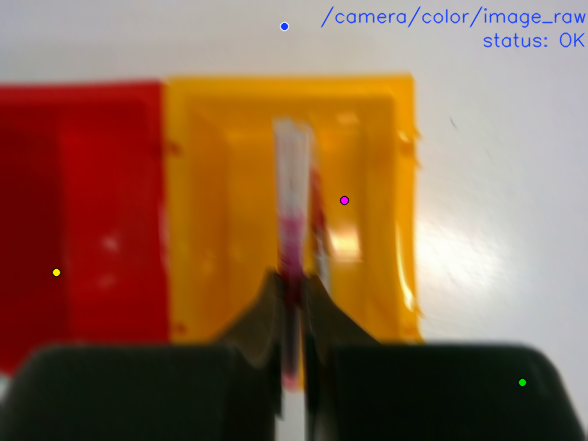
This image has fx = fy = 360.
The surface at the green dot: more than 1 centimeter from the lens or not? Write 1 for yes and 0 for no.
1

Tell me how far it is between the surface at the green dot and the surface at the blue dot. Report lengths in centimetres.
26.8 centimeters

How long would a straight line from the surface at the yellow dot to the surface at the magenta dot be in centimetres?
20.2 centimeters

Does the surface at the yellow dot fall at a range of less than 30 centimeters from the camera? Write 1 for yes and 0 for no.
1

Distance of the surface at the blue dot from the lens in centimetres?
25.1 centimeters

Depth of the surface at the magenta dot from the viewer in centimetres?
24.8 centimeters

